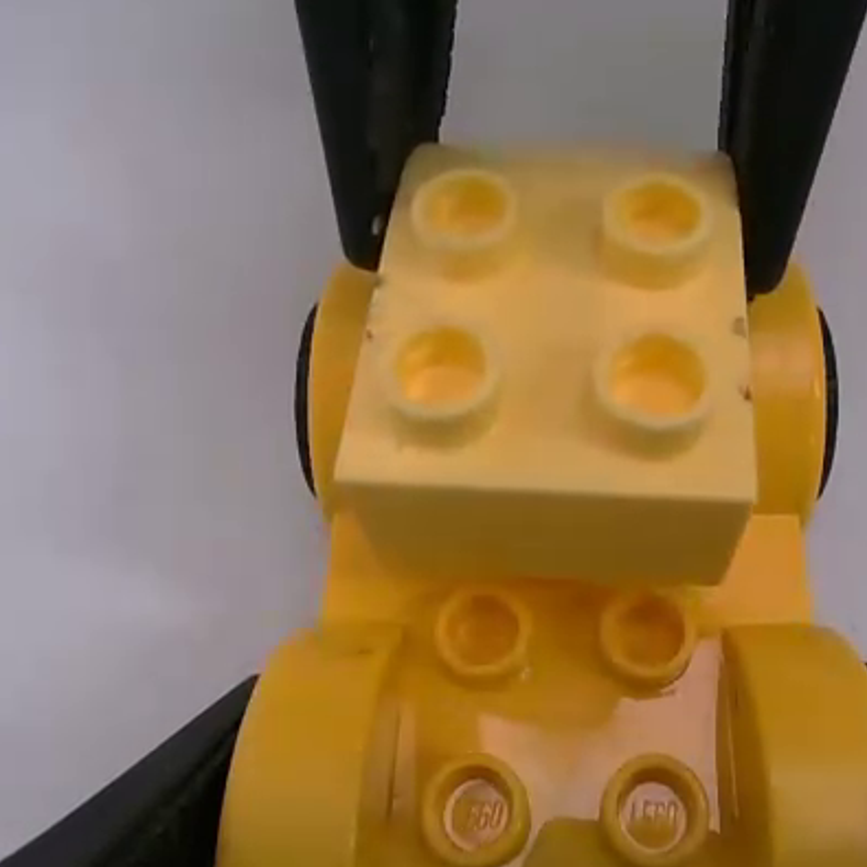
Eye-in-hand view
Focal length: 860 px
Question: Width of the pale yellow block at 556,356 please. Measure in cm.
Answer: 3.2

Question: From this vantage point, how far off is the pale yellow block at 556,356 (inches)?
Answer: 2.8

